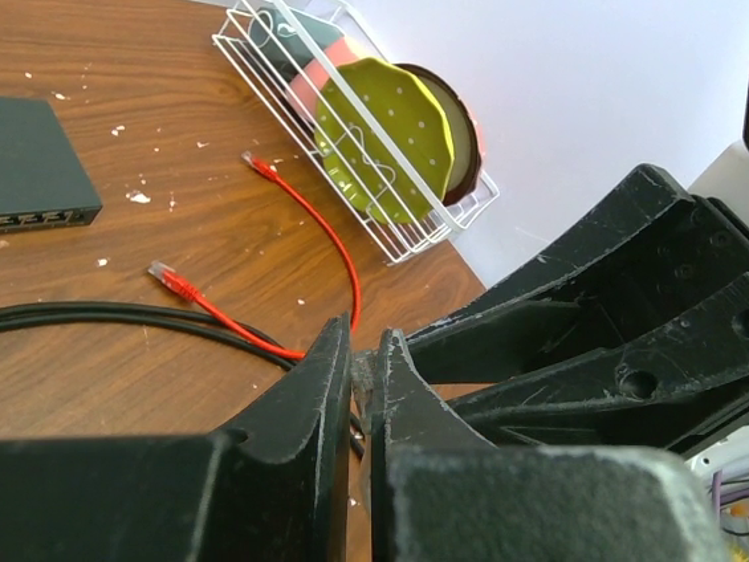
Measured from the fingertips, the black box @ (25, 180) is 31.7 centimeters away.
